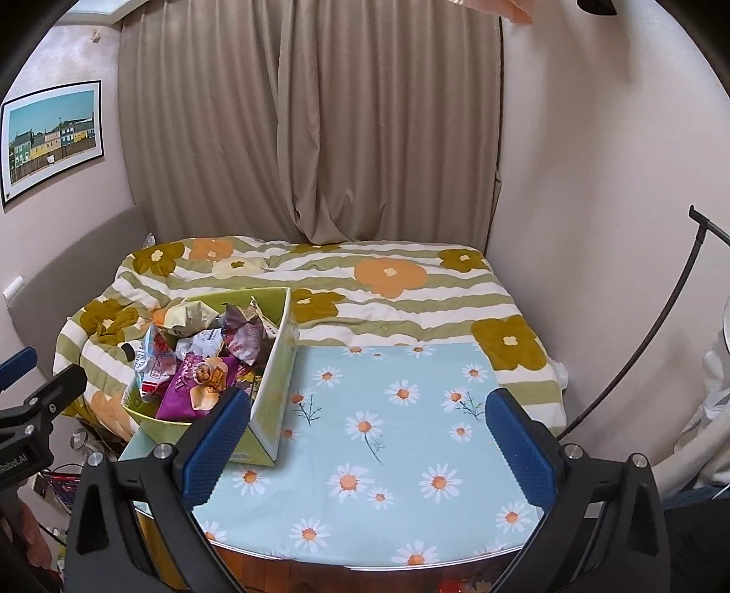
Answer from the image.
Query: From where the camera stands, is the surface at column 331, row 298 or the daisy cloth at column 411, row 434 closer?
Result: The daisy cloth at column 411, row 434 is closest.
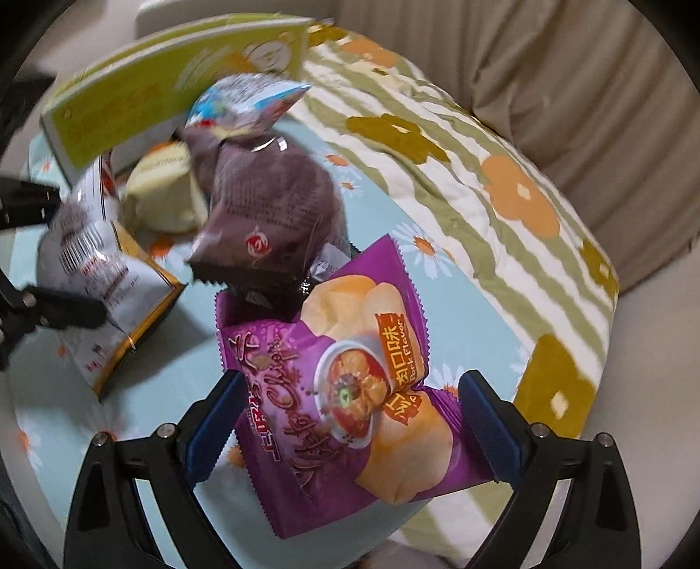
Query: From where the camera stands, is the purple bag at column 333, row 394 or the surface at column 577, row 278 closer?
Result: The purple bag at column 333, row 394 is closest.
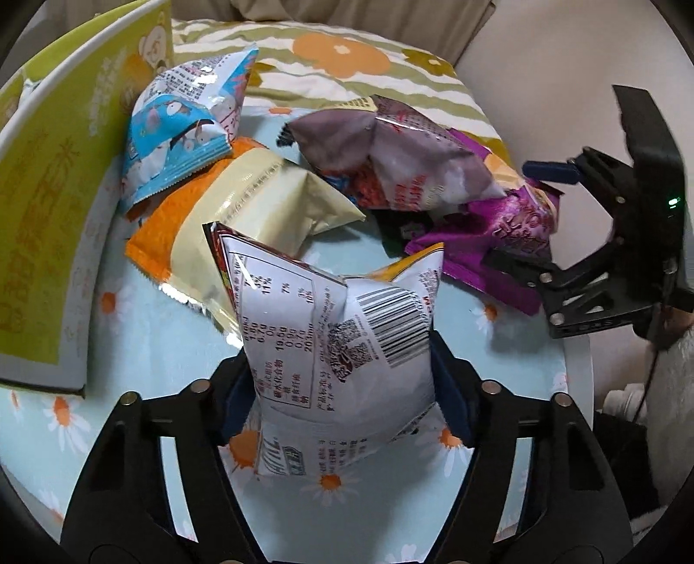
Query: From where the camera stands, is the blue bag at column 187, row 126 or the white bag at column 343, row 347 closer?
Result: The white bag is closest.
